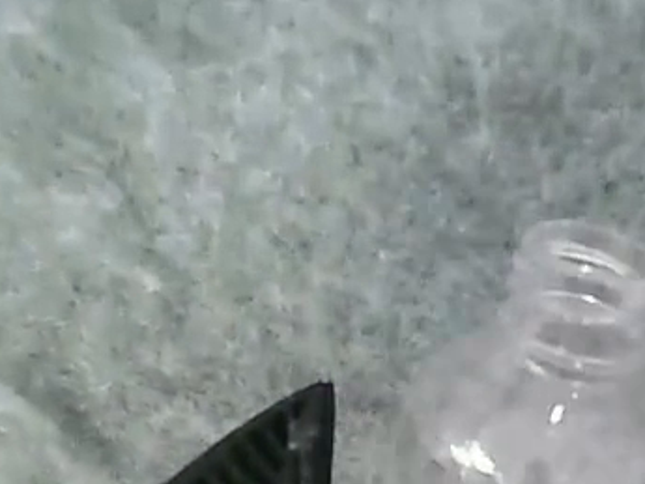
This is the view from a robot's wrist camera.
Input: Give me the range from the camera to the spot at pixel x=86, y=443. A rough figure will do.
Output: I'd estimate 15 cm.
Input: Is it the case that the spot at pixel x=483, y=40 is closer to the camera than the spot at pixel x=189, y=346?
Output: yes
Input: camera to the spot at pixel x=584, y=453 distance pls
A rough figure will do.
Output: Somewhere near 13 cm.
Input: Would you say the spot at pixel x=591, y=10 sits under 7 cm away from the camera?
Output: no
Input: What is the Euclidean distance between the spot at pixel x=483, y=40 and the spot at pixel x=584, y=453? A rough figure will do.
Output: Looks like 7 cm.
Input: distance from camera to the spot at pixel x=606, y=92? A rough figure will do.
Output: The camera is 12 cm from the spot at pixel x=606, y=92.
Input: how far apart the spot at pixel x=591, y=10 and the spot at pixel x=189, y=346
A rough figure will do.
Output: Roughly 8 cm.
